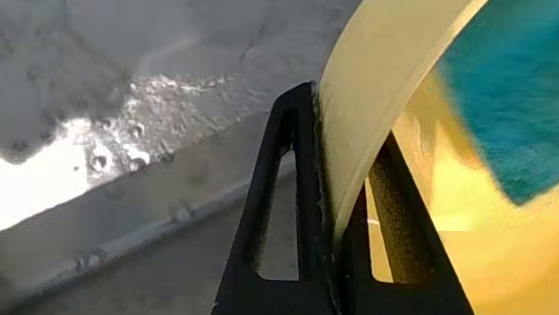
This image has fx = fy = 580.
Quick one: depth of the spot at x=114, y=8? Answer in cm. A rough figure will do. About 41 centimetres
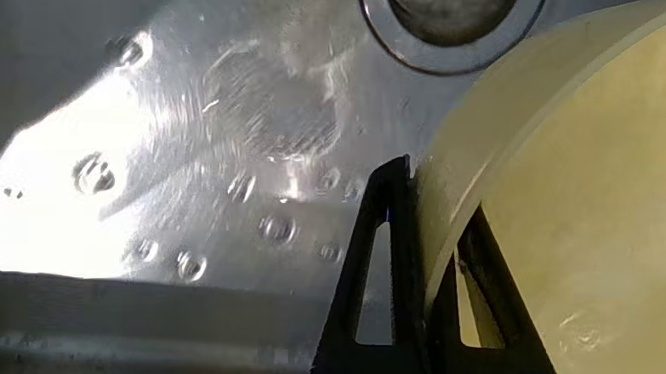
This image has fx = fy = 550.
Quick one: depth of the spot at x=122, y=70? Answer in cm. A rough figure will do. About 27 centimetres
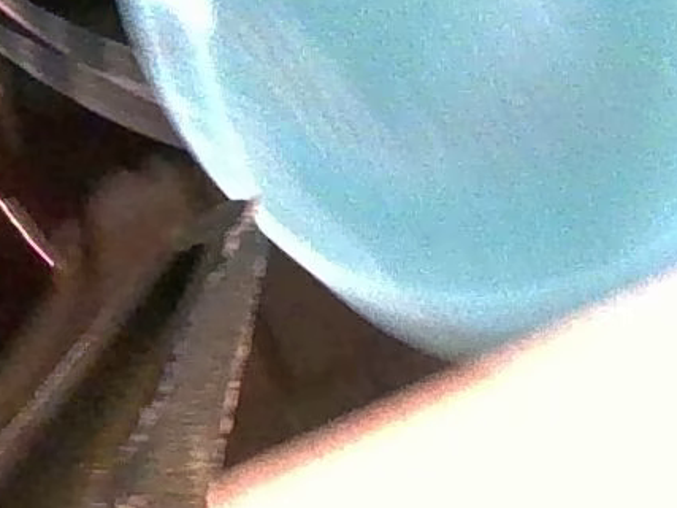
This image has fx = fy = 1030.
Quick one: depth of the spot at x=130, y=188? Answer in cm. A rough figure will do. About 20 centimetres
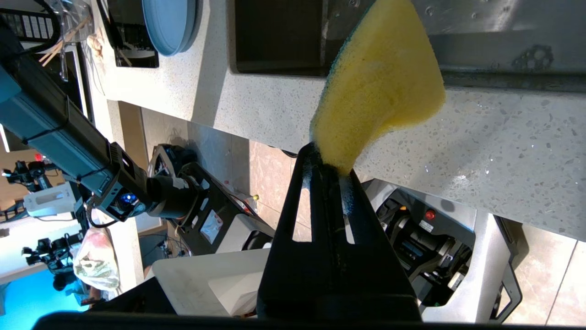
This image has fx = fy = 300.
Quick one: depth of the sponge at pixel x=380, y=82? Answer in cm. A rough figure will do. About 14 centimetres
